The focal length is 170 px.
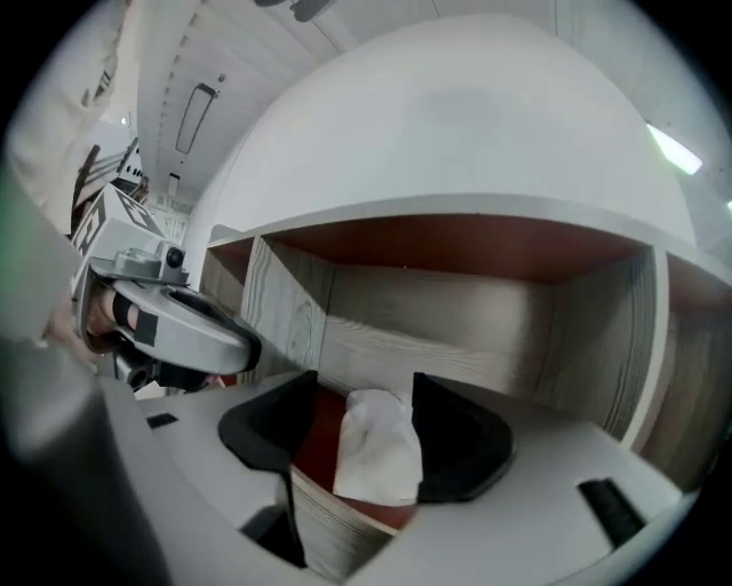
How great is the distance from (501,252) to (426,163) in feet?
0.670

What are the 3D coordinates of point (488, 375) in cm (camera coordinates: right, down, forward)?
(13.6, 9.7, 16.0)

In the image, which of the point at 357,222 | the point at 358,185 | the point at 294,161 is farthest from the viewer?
the point at 294,161

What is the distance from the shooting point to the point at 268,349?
0.188 metres

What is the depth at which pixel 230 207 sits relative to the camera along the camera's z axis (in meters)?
0.687

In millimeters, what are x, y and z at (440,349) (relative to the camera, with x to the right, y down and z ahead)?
(87, 71, 191)

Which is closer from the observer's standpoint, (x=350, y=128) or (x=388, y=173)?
(x=388, y=173)

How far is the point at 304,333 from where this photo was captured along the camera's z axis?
239 mm

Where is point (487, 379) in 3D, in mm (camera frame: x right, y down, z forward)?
(135, 101, 160)

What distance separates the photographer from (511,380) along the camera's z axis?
5.76 inches

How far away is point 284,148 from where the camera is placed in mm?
488

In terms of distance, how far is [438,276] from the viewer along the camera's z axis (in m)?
0.204

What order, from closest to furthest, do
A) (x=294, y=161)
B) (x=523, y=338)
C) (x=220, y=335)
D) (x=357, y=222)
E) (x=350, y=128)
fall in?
1. (x=220, y=335)
2. (x=357, y=222)
3. (x=523, y=338)
4. (x=350, y=128)
5. (x=294, y=161)

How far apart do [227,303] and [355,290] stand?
14.40 inches

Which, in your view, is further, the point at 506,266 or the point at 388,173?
the point at 388,173

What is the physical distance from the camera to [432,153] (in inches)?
8.67

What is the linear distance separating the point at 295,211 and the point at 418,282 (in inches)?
12.83

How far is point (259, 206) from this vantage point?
0.484 meters

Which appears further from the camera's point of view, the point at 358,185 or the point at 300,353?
the point at 358,185

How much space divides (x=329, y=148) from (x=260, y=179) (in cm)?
38.4

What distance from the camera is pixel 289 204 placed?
383mm

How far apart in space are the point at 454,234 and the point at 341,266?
201 millimetres

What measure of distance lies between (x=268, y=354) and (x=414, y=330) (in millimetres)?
184
